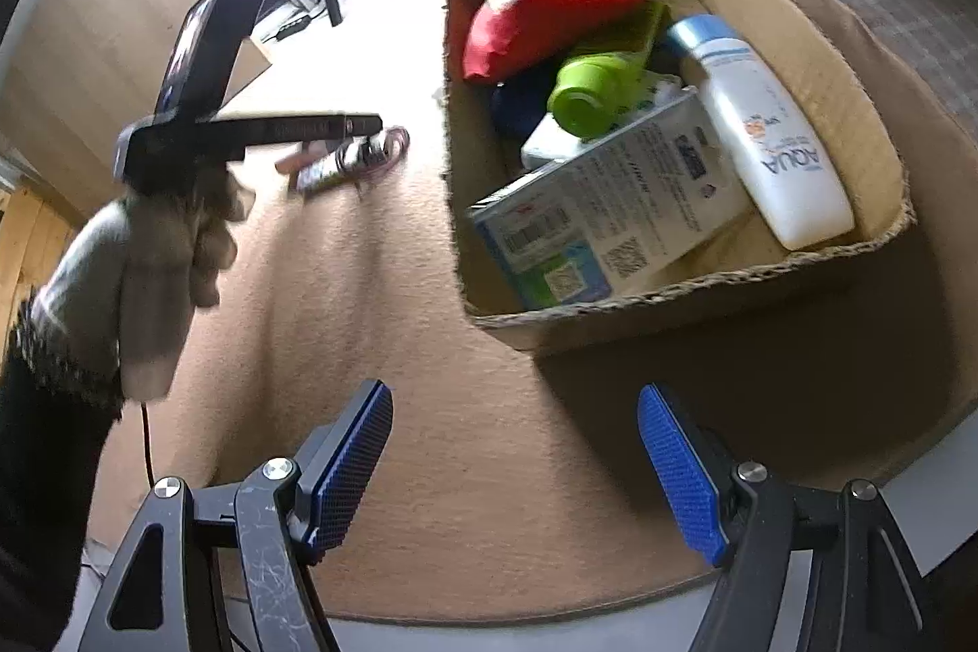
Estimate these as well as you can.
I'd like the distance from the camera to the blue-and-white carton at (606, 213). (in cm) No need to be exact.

~15 cm

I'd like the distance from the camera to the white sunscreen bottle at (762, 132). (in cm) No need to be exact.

~15 cm

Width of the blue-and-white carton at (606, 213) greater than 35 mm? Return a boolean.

true

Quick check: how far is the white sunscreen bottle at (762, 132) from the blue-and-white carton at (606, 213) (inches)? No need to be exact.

~3 in

